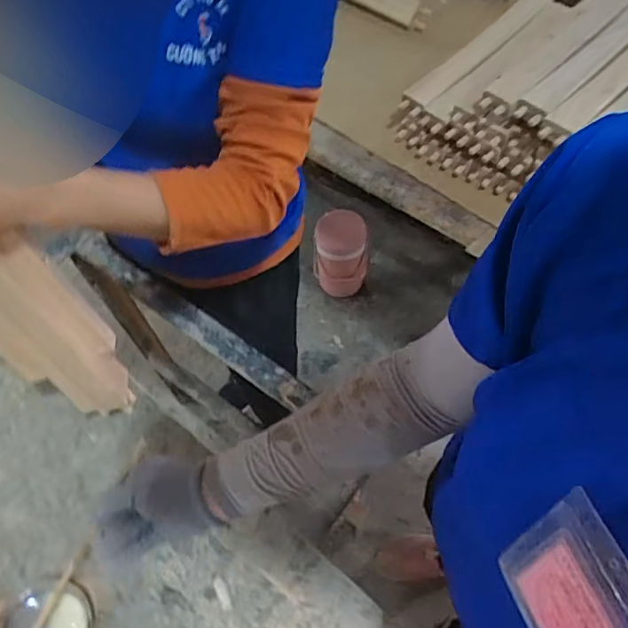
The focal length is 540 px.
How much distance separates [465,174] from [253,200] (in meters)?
0.535

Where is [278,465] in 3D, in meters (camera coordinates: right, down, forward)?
(-0.030, 0.128, 0.453)

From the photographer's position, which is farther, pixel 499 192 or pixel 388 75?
pixel 388 75

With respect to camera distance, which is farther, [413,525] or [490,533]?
[413,525]

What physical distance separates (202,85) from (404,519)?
45.31 inches

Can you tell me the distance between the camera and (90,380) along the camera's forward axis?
57.0 cm

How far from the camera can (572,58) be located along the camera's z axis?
33.34 inches

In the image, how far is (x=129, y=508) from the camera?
1.587 feet

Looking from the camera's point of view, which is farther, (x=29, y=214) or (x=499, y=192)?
(x=499, y=192)

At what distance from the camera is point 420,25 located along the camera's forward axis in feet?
4.012

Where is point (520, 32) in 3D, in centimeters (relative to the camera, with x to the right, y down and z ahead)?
(38.9, -53.1, 101.1)

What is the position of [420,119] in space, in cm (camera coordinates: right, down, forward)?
(18.1, -33.0, 90.8)

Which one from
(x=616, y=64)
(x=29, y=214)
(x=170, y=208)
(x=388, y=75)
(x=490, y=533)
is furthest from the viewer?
(x=388, y=75)

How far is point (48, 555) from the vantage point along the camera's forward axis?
0.585 meters

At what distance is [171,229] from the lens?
48.0 centimetres

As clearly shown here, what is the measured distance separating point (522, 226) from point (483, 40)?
91.0cm

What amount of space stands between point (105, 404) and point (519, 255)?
504 mm

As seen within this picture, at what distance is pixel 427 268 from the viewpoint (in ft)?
5.817

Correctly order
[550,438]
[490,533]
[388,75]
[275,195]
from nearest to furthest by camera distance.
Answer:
[550,438]
[490,533]
[275,195]
[388,75]

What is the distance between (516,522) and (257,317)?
589 millimetres

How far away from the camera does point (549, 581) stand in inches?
9.51

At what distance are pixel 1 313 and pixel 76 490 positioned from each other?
9.32 inches

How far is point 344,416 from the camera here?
1.429 ft
